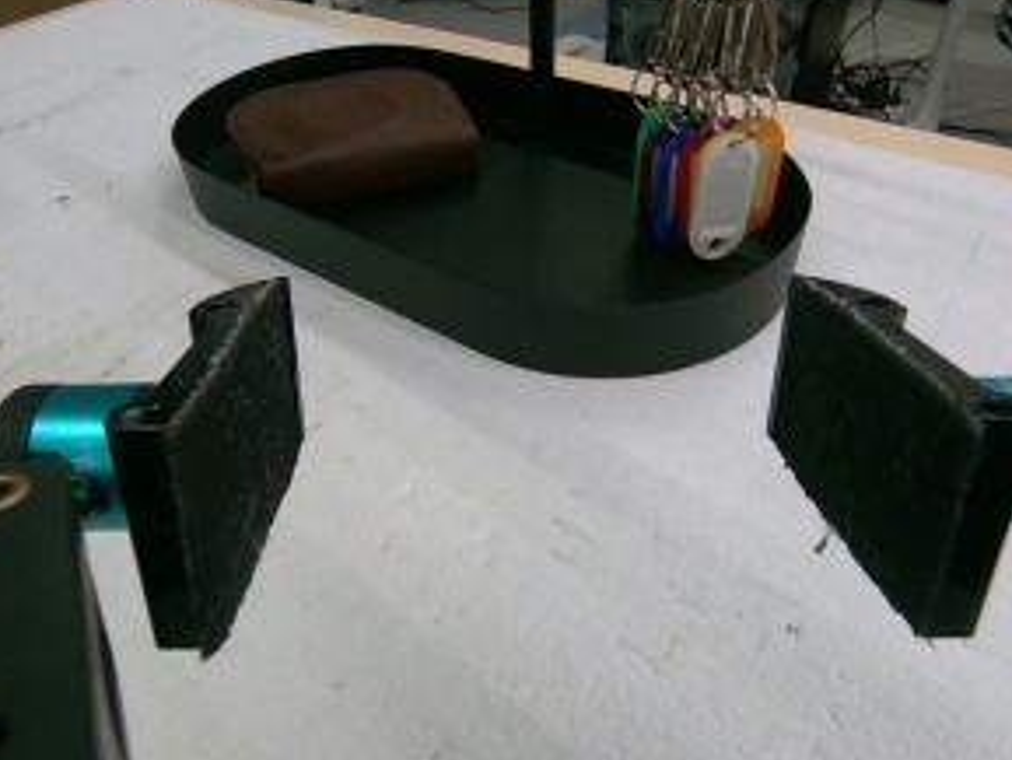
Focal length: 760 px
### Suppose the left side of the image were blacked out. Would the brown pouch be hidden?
Yes.

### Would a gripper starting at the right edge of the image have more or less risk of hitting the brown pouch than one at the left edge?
Less.

